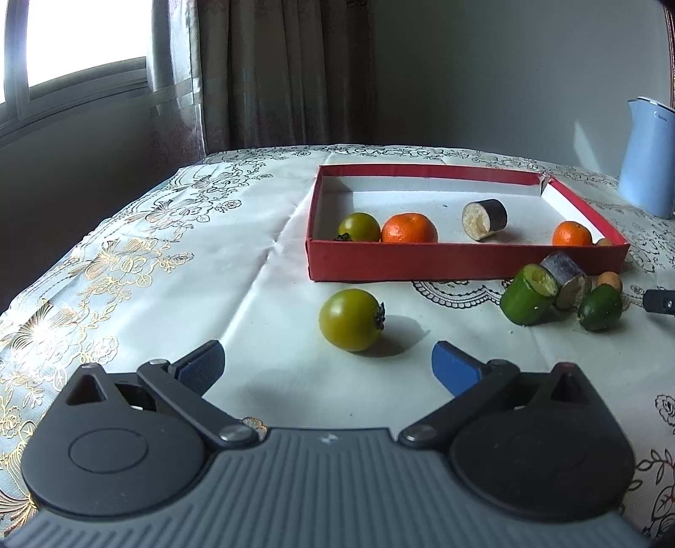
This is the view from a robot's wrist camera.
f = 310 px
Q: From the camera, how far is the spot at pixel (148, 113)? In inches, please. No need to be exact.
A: I'd say 25 in.
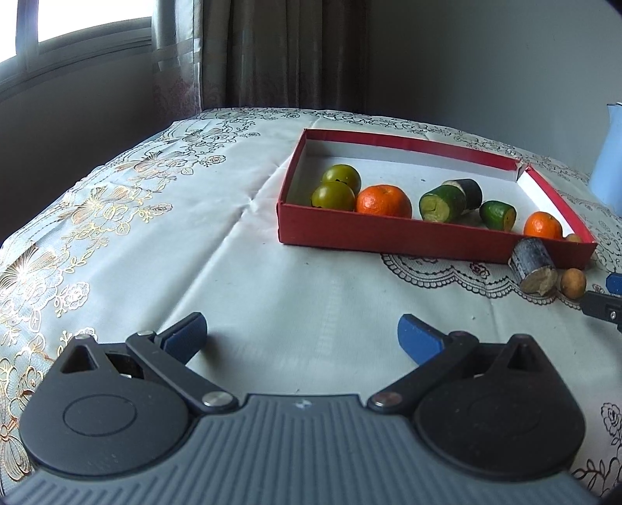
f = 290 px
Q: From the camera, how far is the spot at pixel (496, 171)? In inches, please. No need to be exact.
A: I'd say 13 in.
